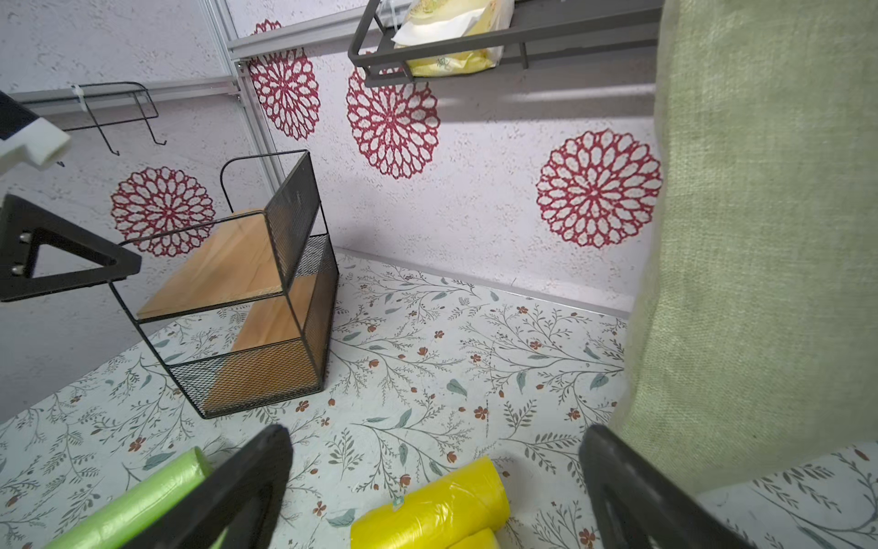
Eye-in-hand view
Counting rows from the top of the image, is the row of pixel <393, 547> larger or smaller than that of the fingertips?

Larger

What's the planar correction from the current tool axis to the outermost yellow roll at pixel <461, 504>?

2.1 centimeters right, then 19.8 centimeters down

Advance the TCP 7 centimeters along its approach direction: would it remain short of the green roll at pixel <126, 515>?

Yes

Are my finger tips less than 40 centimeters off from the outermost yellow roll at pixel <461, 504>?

Yes

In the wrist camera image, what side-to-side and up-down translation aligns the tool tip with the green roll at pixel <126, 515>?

29.4 centimeters left, then 23.7 centimeters down

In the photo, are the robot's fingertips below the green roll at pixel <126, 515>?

No

